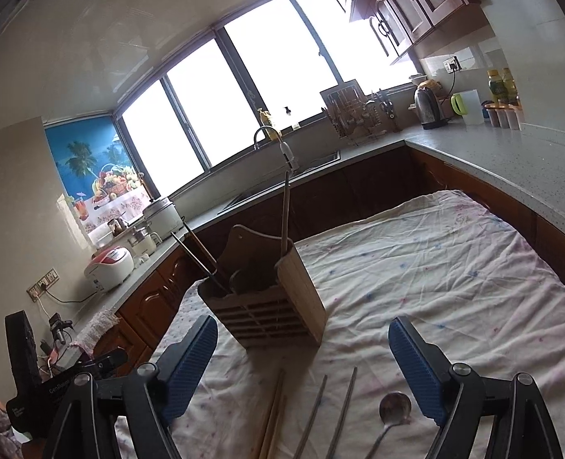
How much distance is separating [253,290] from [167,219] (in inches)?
67.72

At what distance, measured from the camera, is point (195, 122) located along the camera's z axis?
2.031m

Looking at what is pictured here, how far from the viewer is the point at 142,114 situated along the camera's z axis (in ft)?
6.706

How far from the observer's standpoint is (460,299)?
0.850 ft

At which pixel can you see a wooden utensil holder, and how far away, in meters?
[267, 296], 0.308 meters

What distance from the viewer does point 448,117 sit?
114.9 centimetres

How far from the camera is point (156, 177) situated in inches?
90.80

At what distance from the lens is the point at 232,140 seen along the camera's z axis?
204.3cm

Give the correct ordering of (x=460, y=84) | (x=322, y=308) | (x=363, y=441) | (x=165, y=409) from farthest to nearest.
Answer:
(x=460, y=84) > (x=322, y=308) > (x=363, y=441) > (x=165, y=409)

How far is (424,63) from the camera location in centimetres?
138.1

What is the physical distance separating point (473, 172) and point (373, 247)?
1.130 feet

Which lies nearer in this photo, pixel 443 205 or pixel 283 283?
pixel 283 283

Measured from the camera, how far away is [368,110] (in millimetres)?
1386

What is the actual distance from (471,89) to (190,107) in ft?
7.071

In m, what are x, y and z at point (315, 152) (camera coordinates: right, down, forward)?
(0.232, -0.555, 1.731)

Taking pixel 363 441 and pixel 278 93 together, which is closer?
pixel 363 441

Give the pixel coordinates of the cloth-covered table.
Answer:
(459, 276)

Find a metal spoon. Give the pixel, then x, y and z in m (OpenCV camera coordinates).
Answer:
(393, 408), at (0.107, 0.175, 0.182)

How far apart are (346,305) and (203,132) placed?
2.120 m

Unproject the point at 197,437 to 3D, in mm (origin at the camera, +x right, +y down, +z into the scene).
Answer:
(-128, 285, 246)
